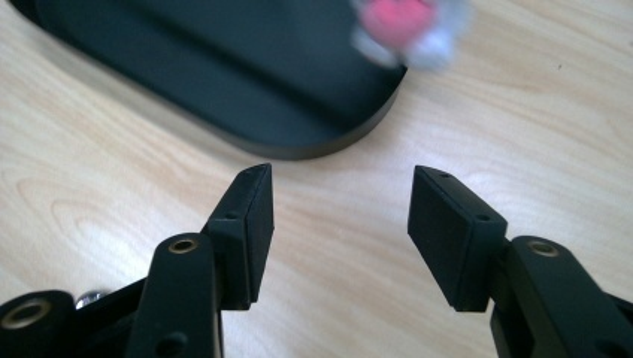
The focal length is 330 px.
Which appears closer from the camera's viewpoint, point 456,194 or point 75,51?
point 456,194

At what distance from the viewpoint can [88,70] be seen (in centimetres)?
23.1

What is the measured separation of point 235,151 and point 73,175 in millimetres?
108

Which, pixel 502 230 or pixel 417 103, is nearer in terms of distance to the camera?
pixel 502 230

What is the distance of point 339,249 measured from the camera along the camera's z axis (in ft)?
0.640

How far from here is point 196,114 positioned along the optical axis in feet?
0.687

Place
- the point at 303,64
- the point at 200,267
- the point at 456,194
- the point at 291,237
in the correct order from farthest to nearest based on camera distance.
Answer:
1. the point at 303,64
2. the point at 291,237
3. the point at 456,194
4. the point at 200,267

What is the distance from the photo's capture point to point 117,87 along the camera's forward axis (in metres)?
0.227

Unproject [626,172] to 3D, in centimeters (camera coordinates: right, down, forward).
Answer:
(19.2, -0.4, 19.9)

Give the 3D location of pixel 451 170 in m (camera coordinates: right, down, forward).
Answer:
(0.085, -0.005, 0.204)

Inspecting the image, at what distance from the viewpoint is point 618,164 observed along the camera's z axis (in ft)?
0.658

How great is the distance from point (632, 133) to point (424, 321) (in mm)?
178

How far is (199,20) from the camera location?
233mm

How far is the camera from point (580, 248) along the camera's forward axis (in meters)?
0.190

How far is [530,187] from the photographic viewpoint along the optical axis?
0.654ft

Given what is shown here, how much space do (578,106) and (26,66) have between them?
0.384 meters

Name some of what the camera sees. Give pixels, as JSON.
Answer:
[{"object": "plush", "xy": [406, 24]}]

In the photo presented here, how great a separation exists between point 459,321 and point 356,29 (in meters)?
0.199
